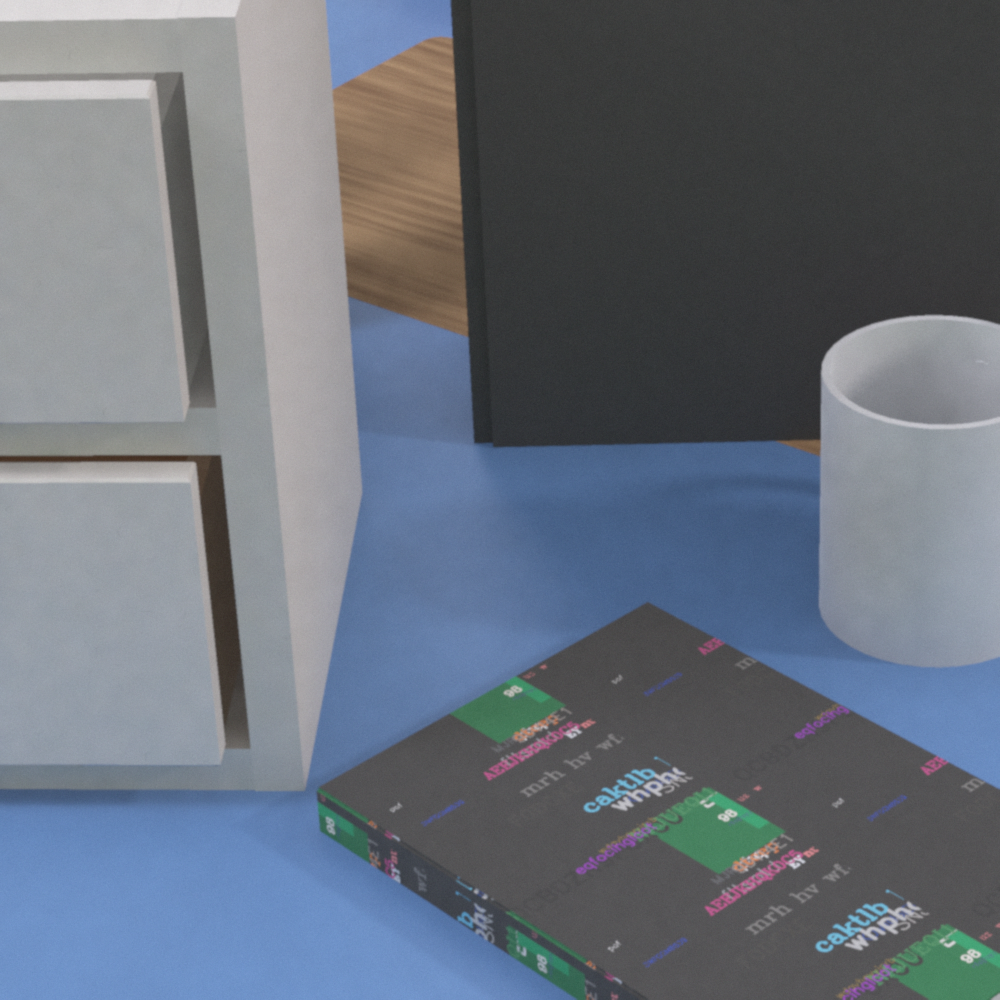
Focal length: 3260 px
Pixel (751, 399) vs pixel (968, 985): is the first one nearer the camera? no
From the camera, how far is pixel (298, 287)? 109.6 cm
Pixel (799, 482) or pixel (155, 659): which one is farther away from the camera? pixel (799, 482)
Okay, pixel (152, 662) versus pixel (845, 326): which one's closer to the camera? pixel (152, 662)
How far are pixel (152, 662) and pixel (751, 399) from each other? 31.6 cm
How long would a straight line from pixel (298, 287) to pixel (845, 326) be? 26.5 cm
